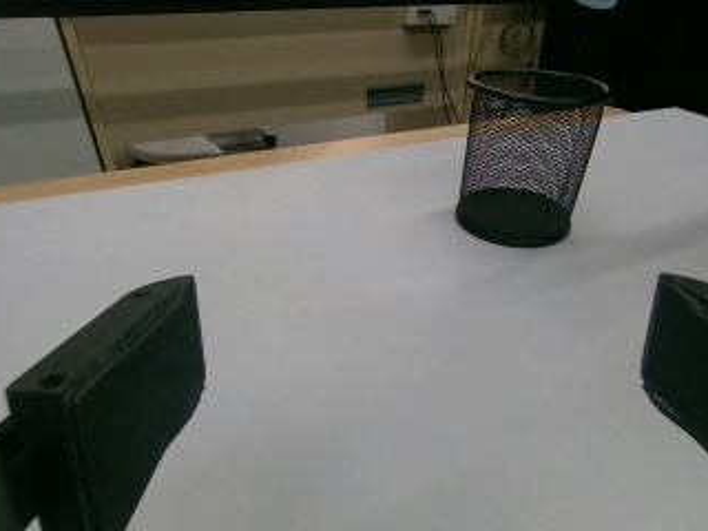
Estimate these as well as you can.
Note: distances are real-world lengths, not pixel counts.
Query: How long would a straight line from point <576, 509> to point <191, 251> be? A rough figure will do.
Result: They're about 26 cm apart.
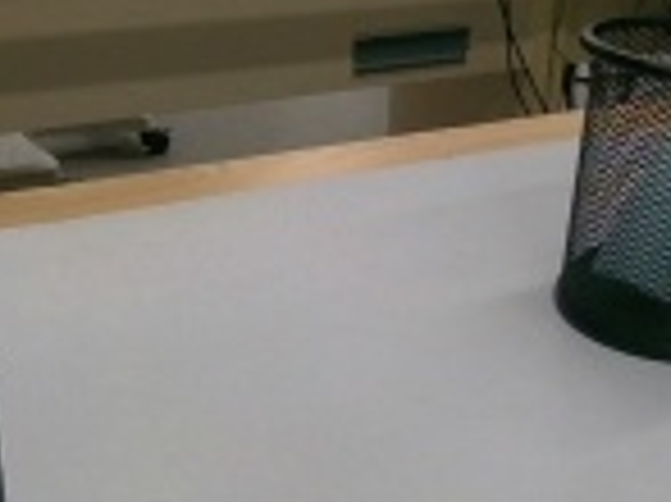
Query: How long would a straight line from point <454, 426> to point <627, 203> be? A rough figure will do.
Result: They're about 10 cm apart.
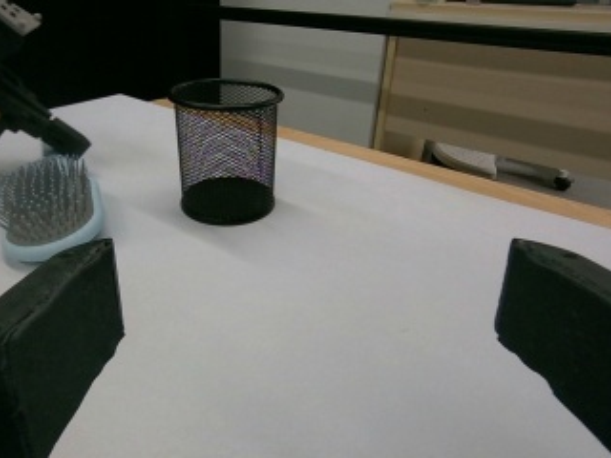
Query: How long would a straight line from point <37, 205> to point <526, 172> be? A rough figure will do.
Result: They're about 209 cm apart.
